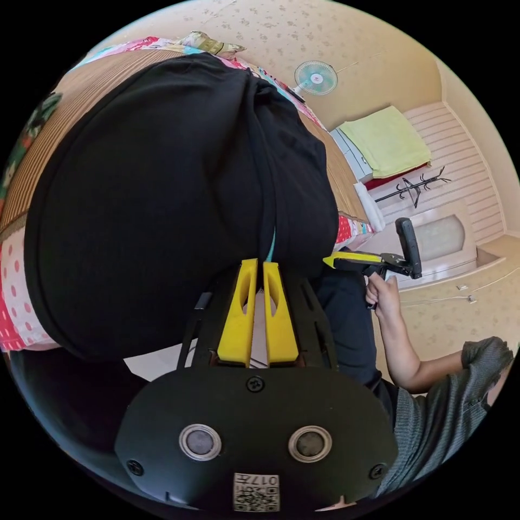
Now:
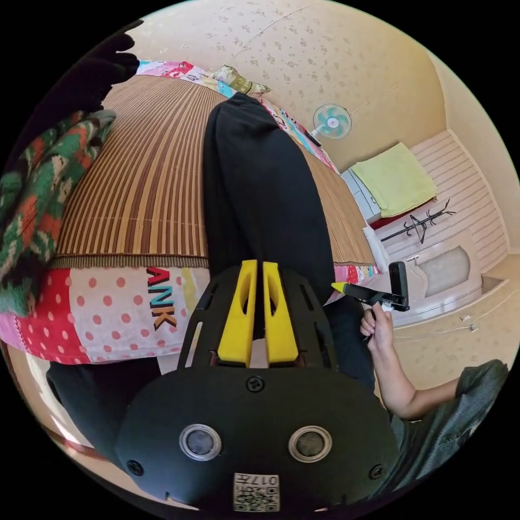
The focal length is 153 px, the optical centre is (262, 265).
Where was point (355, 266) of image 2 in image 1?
[347, 219]
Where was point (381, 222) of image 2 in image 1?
[373, 183]
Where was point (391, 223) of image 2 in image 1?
[384, 185]
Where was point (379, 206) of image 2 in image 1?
[371, 167]
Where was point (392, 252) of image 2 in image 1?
[386, 214]
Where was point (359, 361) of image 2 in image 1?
[358, 329]
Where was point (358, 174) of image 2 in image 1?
[347, 133]
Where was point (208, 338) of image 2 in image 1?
on the gripper
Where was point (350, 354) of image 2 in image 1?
[347, 320]
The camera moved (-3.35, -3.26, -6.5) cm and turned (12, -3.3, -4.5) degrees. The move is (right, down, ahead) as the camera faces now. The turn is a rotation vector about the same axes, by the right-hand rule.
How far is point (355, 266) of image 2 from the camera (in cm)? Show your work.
Match in image 1: (347, 219)
Lens distortion: too large to triangulate
Depth by eye ~ 49.6 cm
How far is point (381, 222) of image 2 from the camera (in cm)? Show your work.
Match in image 1: (373, 183)
Lens distortion: too large to triangulate
Depth by eye ~ 168.1 cm
